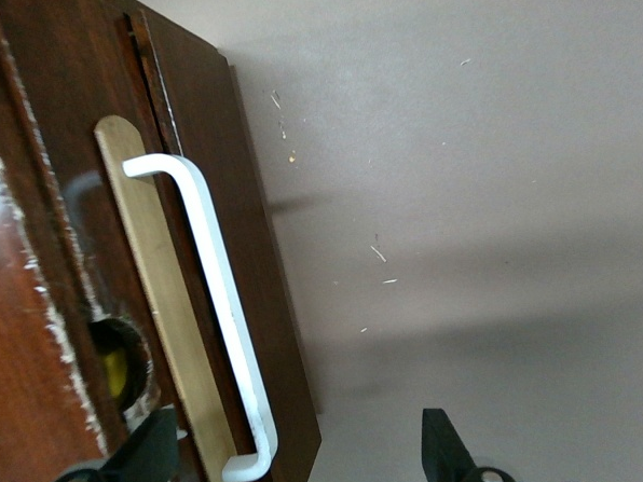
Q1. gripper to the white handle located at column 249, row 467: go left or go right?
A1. left

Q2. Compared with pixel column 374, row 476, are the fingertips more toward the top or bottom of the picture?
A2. top

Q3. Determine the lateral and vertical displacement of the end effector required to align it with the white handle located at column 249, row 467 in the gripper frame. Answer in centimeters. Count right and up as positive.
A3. -2.7, -4.2

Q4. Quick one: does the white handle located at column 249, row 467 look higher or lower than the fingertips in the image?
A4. lower

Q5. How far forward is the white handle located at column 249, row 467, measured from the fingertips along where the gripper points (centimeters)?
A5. 3.5

